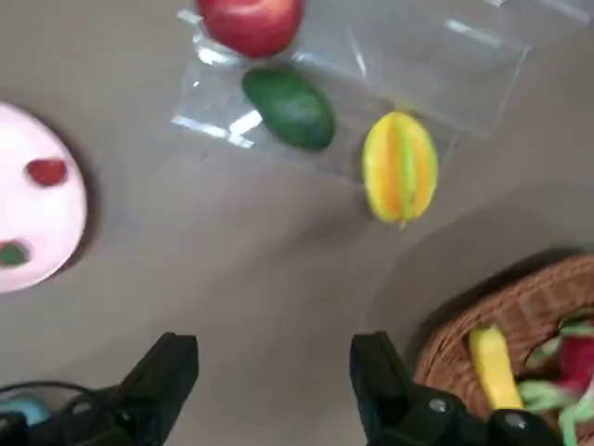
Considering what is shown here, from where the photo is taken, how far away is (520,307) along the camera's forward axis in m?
0.457

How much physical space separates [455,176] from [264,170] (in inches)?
8.79

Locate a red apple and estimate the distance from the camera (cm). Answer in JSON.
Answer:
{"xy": [250, 22], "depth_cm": 22.6}

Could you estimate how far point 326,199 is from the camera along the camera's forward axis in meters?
0.417

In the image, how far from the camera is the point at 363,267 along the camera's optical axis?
1.442 ft

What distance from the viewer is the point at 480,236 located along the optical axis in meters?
0.442

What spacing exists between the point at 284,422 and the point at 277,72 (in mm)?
433

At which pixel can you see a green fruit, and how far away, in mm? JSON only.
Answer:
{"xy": [290, 108], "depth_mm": 314}

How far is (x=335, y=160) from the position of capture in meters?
0.407

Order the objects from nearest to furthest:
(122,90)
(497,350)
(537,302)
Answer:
(122,90) < (497,350) < (537,302)

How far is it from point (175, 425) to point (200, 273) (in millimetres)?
217

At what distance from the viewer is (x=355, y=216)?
0.424 metres

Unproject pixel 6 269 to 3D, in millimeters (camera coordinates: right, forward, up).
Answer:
(-327, 396, -48)

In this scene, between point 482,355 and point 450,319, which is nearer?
point 482,355

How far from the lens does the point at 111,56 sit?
0.367 m

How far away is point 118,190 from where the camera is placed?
39.8 centimetres

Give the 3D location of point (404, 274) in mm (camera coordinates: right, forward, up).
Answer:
(130, 446, -59)

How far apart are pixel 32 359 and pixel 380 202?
1.488ft

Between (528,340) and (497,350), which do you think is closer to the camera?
(497,350)
